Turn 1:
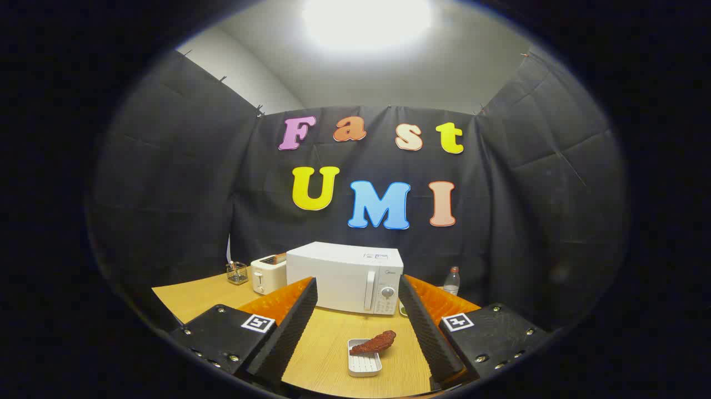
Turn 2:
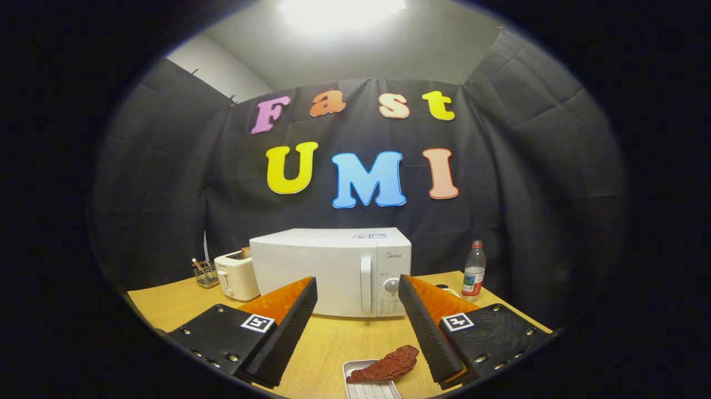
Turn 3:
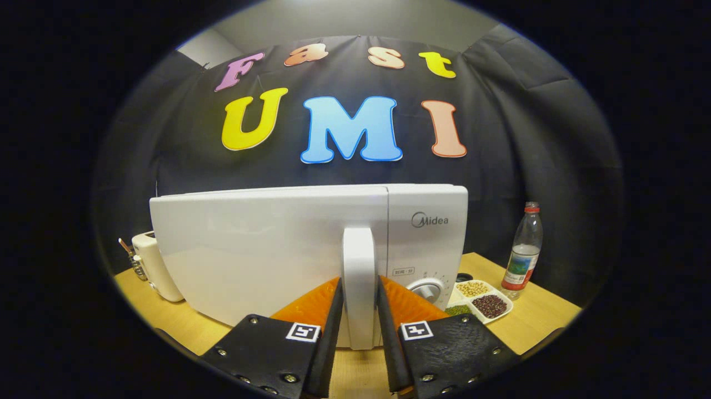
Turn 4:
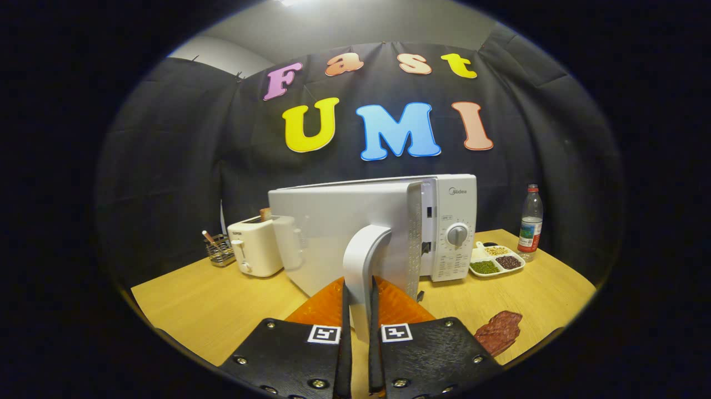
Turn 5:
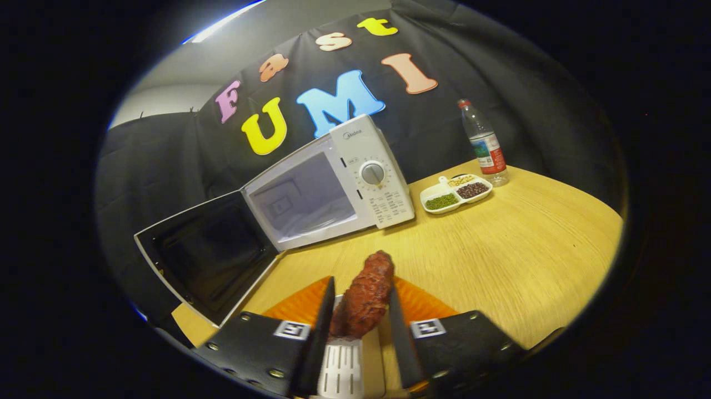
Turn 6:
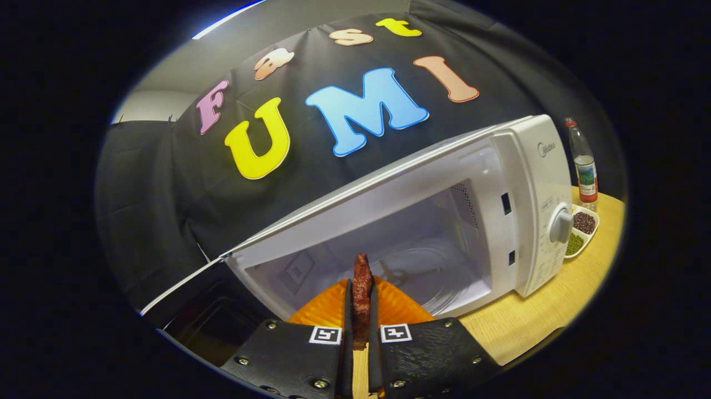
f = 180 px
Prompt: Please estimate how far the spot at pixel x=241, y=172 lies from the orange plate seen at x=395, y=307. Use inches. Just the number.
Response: 26.6

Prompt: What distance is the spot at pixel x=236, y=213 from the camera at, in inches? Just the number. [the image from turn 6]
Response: 22.4

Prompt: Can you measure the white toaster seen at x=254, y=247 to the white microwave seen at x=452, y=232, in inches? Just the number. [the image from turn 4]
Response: 15.7

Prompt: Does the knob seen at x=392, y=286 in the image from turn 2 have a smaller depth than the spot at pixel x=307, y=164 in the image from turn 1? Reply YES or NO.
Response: YES

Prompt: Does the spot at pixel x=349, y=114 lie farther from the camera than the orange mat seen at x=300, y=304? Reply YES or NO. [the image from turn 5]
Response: YES

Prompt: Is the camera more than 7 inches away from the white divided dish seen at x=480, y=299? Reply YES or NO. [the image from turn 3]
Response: YES

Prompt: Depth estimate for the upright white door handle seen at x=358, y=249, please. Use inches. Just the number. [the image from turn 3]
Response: 4.3

